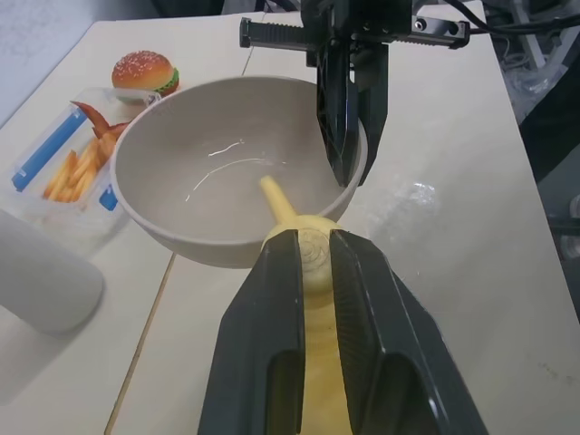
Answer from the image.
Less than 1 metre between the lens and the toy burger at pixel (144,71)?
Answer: Yes.
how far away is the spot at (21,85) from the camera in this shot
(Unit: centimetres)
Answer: 61.2 centimetres.
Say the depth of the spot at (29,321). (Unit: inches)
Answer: 11.7 inches.
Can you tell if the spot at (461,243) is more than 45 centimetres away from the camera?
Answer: No.
